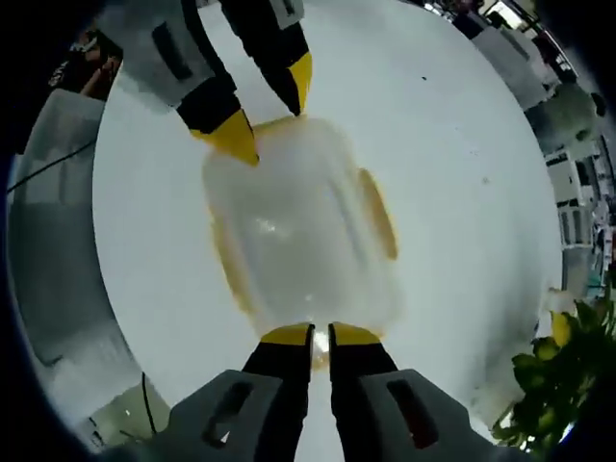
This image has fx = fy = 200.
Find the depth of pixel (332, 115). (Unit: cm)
About 21.0 cm.
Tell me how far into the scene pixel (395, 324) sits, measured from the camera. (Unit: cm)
About 20.6 cm.
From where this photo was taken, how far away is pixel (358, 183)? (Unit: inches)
About 8.2 in.
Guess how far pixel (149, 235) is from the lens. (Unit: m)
About 0.174 m.
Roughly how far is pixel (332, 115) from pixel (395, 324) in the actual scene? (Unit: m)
About 0.253 m.
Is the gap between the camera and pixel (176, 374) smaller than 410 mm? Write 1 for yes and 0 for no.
1
